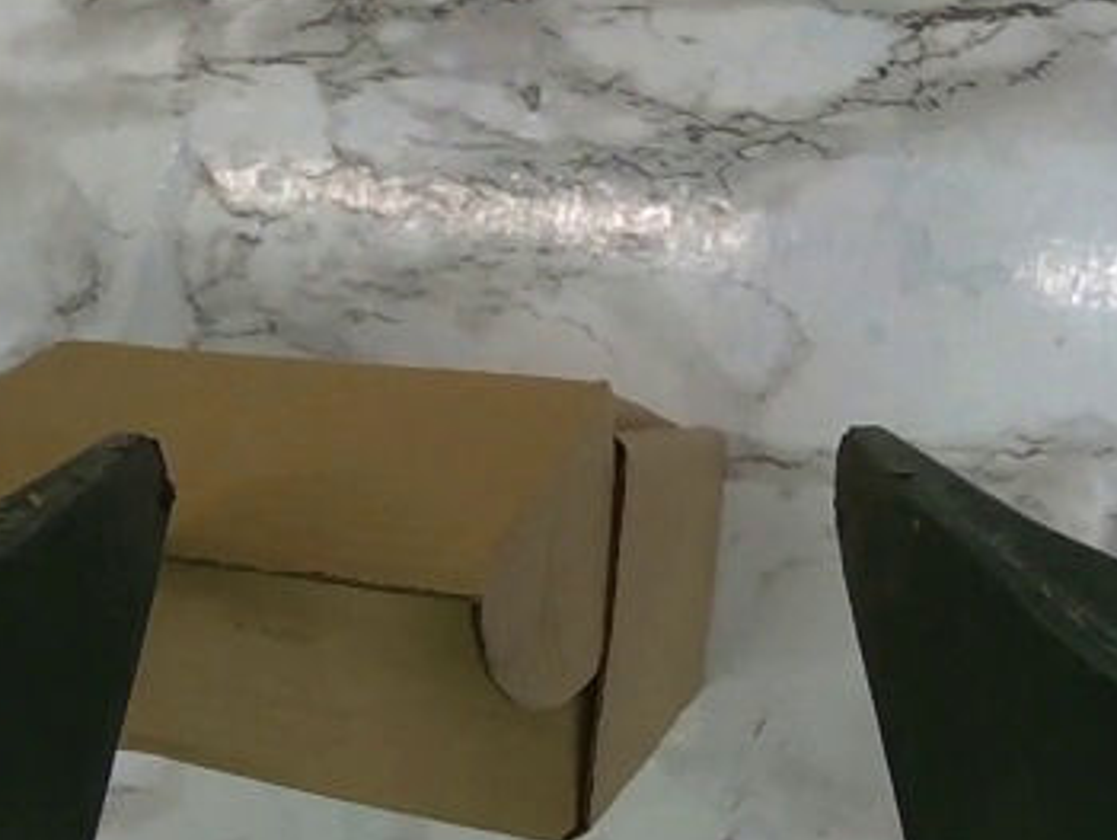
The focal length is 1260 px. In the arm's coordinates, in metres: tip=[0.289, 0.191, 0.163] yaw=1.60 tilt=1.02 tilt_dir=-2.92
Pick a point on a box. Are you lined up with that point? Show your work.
Box: pixel (432, 608)
Where the gripper would land, going straight down: (569, 459)
Offset right in the picture ≈ -0.010 m
Offset up in the picture ≈ -0.018 m
Picture right, in the arm's axes = (cos(yaw), sin(yaw)) = (cos(1.60), sin(1.60)) = (-0.029, 1.000)
Picture up, in the arm's axes = (-sin(yaw), cos(yaw)) = (-1.000, -0.029)
Move = offset right × picture right + offset up × picture up = -0.010 × (-0.029, 1.000) + (-0.018) × (-1.000, -0.029) = (0.018, -0.009) m
Target = tip + move = (0.289, 0.191) + (0.018, -0.009) = (0.307, 0.182) m
Length of the move = √(0.018² + (-0.009)²) = 0.02012 m
Lined up (within 0.02 m)? 0.02012 ≥ 0.02, so no
